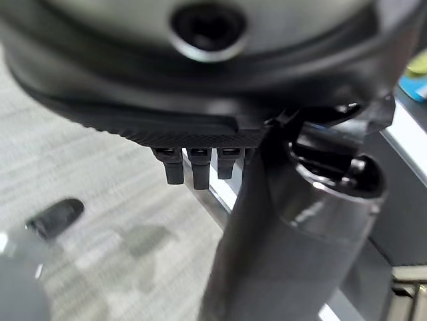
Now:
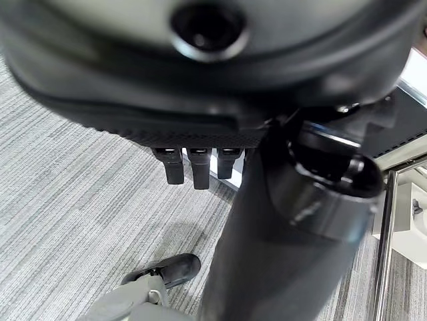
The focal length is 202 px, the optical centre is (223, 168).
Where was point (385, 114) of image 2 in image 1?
on the gripper
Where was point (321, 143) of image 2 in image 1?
on the gripper
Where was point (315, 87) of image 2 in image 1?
on the gripper
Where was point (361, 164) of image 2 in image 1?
on the gripper
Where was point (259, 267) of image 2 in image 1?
on the gripper
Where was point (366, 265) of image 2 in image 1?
out of view
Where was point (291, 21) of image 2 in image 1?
on the gripper
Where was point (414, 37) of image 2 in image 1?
on the gripper
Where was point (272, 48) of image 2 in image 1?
on the gripper
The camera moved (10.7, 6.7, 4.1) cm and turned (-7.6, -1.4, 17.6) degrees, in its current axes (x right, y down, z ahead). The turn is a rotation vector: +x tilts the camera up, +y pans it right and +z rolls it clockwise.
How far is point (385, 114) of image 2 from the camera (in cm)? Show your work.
Same point in image 1: it moves with the camera, so can't triangulate
Depth by eye ≈ 6.5 cm
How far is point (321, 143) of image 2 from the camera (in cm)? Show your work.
Same point in image 1: it moves with the camera, so can't triangulate
Depth by eye ≈ 6.4 cm
